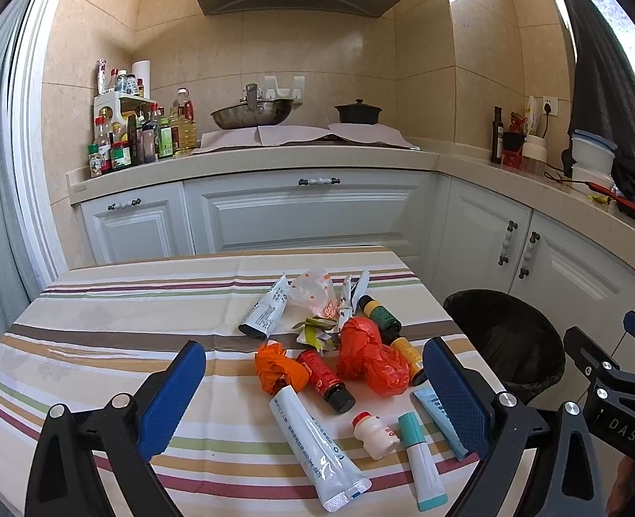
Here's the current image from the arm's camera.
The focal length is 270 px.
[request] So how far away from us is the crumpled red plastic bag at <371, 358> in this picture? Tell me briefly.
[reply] The crumpled red plastic bag at <371, 358> appears at a camera distance of 0.219 meters.
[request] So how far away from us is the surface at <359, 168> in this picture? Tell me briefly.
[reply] The surface at <359, 168> appears at a camera distance of 0.763 meters.
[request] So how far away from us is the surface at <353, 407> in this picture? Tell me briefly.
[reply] The surface at <353, 407> appears at a camera distance of 0.214 meters.
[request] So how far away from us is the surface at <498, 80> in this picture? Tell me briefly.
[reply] The surface at <498, 80> appears at a camera distance of 0.743 meters.
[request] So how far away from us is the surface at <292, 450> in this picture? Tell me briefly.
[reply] The surface at <292, 450> appears at a camera distance of 0.167 meters.
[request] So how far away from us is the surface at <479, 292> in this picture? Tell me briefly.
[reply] The surface at <479, 292> appears at a camera distance of 0.497 meters.
